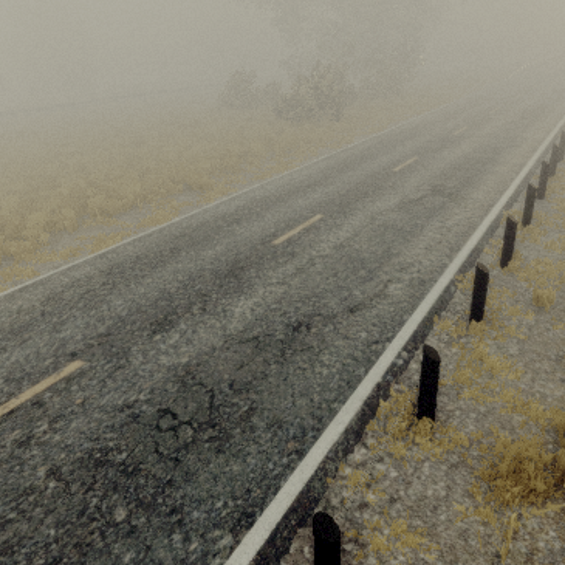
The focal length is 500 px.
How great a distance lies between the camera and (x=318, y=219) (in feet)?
40.3

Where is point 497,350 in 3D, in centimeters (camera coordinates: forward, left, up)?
(734, -308, -97)

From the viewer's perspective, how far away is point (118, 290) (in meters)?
9.07

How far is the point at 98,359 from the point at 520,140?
769 inches

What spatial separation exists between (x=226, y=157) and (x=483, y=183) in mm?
9792

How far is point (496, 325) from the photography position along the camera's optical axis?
775 centimetres

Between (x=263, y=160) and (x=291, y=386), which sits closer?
(x=291, y=386)

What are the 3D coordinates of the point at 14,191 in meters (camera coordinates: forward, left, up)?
(16.76, 9.37, 3.20)

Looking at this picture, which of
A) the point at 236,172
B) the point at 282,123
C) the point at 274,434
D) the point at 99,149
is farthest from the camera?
the point at 282,123

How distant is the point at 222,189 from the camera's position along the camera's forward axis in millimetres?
16501

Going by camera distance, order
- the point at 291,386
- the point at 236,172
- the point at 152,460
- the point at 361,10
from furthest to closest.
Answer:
the point at 361,10 > the point at 236,172 > the point at 291,386 > the point at 152,460

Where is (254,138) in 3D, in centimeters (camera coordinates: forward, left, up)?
(2451, 144, 719)

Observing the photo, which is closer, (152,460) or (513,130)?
(152,460)

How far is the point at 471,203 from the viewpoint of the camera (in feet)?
43.1

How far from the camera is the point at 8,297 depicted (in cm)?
917

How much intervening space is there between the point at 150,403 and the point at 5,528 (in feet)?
6.56

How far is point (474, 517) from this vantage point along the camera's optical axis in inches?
190

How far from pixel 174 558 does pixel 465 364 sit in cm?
452

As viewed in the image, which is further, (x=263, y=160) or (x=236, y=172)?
(x=263, y=160)

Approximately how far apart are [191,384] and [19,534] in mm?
2510

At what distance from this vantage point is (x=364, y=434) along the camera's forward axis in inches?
229
